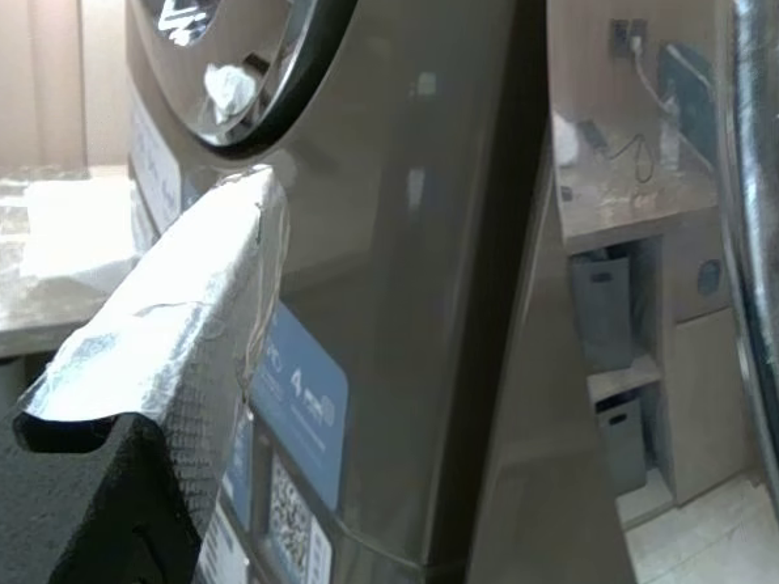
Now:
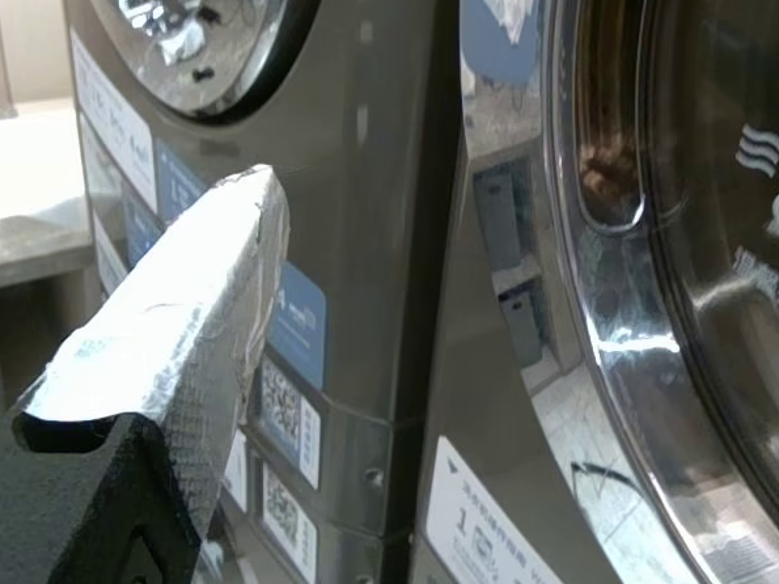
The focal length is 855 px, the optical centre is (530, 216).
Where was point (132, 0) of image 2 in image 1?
[174, 9]
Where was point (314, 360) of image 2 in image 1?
[329, 470]
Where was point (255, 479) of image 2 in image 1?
out of view
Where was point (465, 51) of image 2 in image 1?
out of view
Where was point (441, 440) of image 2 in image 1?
out of view
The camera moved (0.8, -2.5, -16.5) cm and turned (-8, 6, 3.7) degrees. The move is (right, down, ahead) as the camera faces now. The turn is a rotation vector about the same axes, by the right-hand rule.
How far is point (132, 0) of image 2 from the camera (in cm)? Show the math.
Same point in image 1: (174, 9)
Lens distortion: small
With the camera's turn undone = (174, 9) rotated by (8, -6, -3.7) degrees = (26, -108)
Disparity in y = -108 - 0 = -108 px
Pixels from centre = -108 - 216 = -324 px
Depth = (focal length · move down - pixels from centre · move ahead) / disparity = (855 · (-2.5) - (-324) · (-16.5)) / (-108) = (-2137.5 - 5346) / (-108) = -7483.5 / (-108) = 69.3 cm
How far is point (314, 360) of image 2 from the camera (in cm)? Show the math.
Same point in image 1: (329, 470)
Lens distortion: small
With the camera's turn undone = (329, 470) rotated by (8, -6, -3.7) degrees = (253, 365)
Disparity in x = 253 - 314 = -61 px
Pixels from centre = 253 - 530 = -277 px
Depth = (focal length · move right - pixels from centre · move ahead) / disparity = (855 · 0.8 - (-277) · (-16.5)) / (-61) = (684 - 4570.5) / (-61) = -3886.5 / (-61) = 63.7 cm
